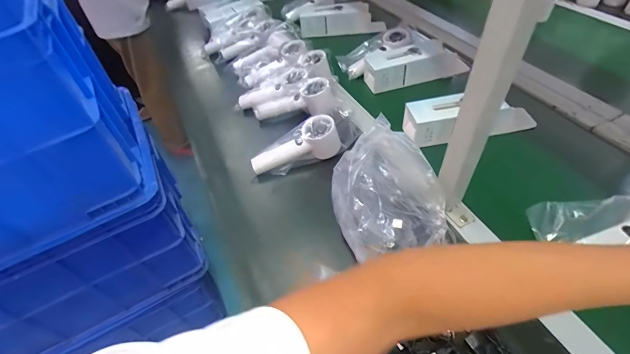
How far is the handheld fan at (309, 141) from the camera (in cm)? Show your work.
Edges: (251, 159), (339, 137)
Actual span ≈ 16.2 cm
Apparent span = √((339 - 251)² + (159 - 137)²) = 91 px
Focal length ≈ 330 px
Distance from the camera = focal length × actual span / apparent span = 330 × 16.2 / 91 = 58.7 cm
